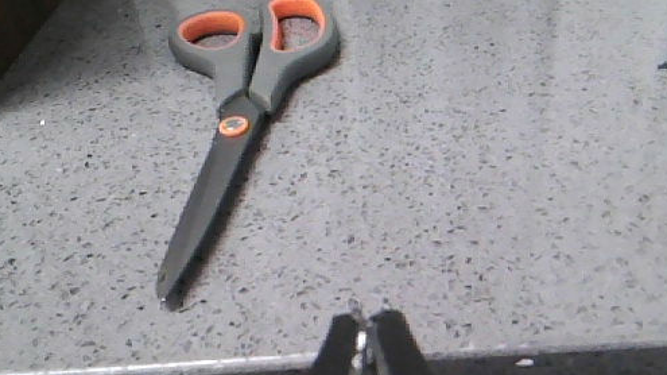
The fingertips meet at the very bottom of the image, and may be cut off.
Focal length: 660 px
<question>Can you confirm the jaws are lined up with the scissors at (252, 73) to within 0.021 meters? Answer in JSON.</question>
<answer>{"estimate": false}</answer>
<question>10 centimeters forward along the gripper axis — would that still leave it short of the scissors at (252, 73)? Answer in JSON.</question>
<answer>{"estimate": true}</answer>
